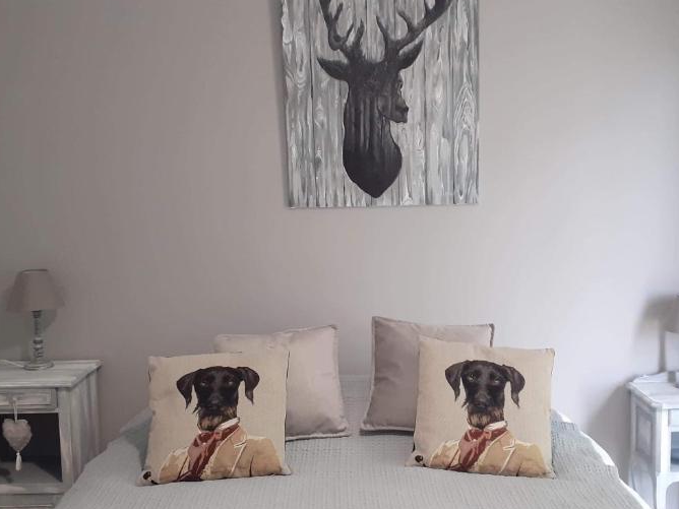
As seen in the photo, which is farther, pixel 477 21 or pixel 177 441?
pixel 477 21

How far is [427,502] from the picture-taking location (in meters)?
2.19

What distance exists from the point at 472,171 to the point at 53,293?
1761mm

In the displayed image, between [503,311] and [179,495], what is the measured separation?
1.56 m

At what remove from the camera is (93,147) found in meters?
3.17

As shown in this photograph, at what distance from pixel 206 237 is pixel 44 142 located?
0.77 meters

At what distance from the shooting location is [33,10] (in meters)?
3.11

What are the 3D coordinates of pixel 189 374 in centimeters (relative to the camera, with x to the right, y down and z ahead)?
(-50, 40, 254)

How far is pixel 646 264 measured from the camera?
3.18 meters

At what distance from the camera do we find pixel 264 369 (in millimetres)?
2556

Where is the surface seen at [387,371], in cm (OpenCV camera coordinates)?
(18, 43, 277)

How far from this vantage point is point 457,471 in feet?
7.88

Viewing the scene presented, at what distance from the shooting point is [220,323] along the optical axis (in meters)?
3.24

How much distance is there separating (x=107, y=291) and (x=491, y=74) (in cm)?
185

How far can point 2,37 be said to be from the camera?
3.12 meters

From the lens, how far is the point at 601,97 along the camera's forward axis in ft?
10.2

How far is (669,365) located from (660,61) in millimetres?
1286

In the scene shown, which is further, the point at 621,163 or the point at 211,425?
the point at 621,163

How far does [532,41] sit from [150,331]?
6.58 feet

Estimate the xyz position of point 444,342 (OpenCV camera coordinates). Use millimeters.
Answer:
(362, 303, 2598)

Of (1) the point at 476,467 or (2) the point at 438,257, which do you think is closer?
(1) the point at 476,467
